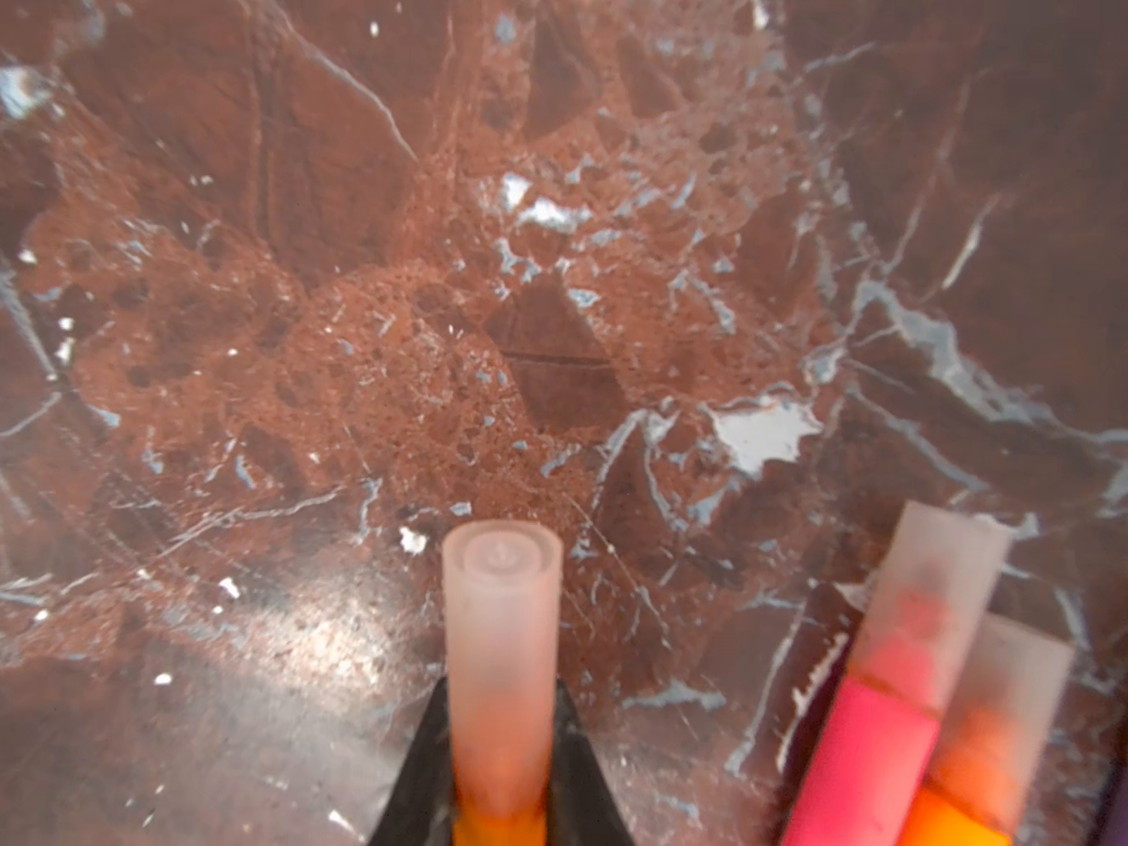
physical length of the short translucent pinkish pen cap at (945,556) (centimetres) ... 3.4
camera range to the short translucent pinkish pen cap at (945,556) (centimetres) ... 9.1
